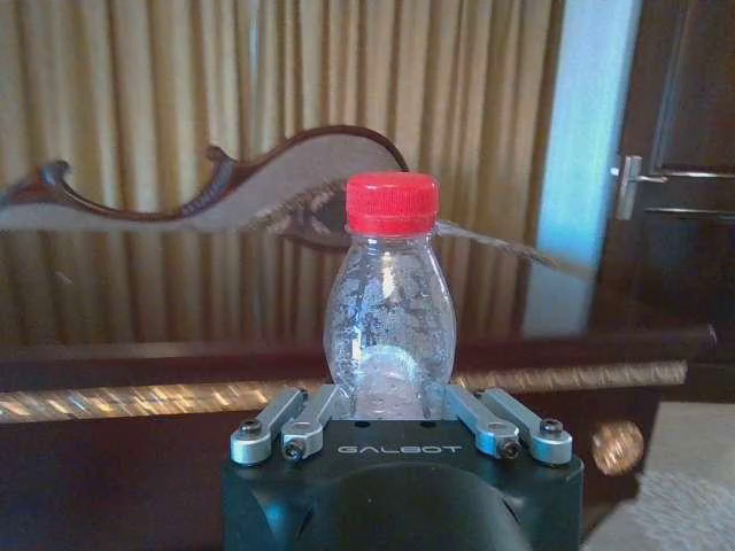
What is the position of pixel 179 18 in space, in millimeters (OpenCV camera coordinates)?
(-840, -1202, 2057)

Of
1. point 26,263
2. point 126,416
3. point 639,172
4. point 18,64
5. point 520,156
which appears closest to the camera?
point 126,416

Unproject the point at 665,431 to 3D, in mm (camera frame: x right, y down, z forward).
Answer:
(1126, 565, 1649)

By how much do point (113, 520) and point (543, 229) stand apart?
2206mm

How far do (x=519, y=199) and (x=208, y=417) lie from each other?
259.5cm

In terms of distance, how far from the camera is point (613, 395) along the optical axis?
0.336 metres

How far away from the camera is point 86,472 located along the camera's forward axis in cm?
27.9

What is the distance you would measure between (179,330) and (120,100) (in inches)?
87.53

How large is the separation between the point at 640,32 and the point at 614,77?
0.165 meters

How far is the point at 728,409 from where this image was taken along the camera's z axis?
71.88 inches

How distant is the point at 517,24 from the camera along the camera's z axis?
2.414 metres

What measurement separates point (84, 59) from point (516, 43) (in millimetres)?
2162

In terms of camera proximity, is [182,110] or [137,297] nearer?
[137,297]

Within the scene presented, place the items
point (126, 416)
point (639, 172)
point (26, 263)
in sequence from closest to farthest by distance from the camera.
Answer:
point (126, 416)
point (26, 263)
point (639, 172)

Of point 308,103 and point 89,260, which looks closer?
point 89,260

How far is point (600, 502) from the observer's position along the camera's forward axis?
0.370 meters

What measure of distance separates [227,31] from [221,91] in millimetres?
271

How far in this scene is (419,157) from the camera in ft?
8.095

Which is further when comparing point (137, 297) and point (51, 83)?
point (51, 83)

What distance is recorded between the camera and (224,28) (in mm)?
2090

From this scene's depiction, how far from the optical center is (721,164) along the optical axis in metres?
1.661

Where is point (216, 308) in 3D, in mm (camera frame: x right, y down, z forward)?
(-113, 23, 350)

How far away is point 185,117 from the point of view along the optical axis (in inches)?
85.13
